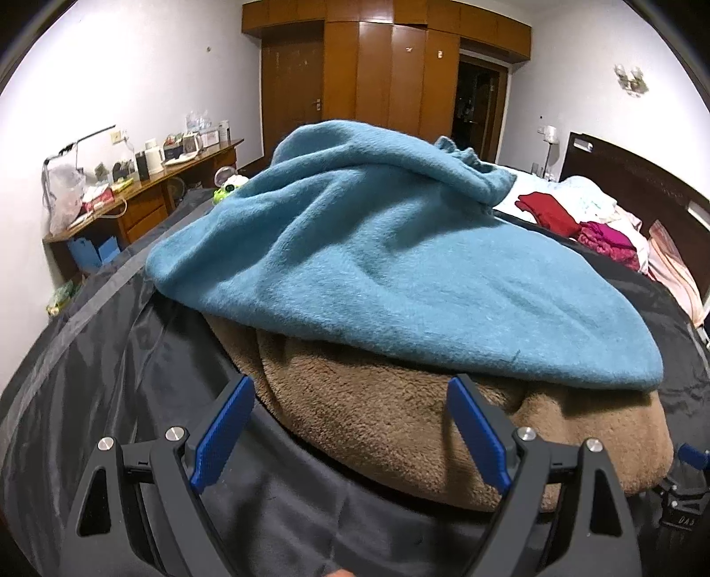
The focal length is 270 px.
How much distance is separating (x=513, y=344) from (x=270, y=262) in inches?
5.13

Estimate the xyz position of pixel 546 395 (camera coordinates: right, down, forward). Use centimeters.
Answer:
(9.4, 4.4, 10.0)

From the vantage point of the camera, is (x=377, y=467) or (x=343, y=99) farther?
(x=343, y=99)

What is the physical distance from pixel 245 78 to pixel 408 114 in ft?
6.983

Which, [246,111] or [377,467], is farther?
[246,111]

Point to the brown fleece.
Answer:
(400,422)

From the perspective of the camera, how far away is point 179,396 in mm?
147

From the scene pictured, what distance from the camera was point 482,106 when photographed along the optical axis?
2.993 meters

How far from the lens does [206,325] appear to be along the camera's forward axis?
19.8cm

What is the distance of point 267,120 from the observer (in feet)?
10.367

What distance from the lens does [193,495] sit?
44mm

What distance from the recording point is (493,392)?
11.0cm

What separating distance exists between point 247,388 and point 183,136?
241.6cm

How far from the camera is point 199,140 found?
167.9cm

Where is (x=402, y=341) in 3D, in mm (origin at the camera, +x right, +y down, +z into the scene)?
(23, 17, 119)

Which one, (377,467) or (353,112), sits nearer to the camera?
(377,467)

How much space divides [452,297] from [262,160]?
421.8 cm

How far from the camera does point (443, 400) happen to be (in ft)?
0.363
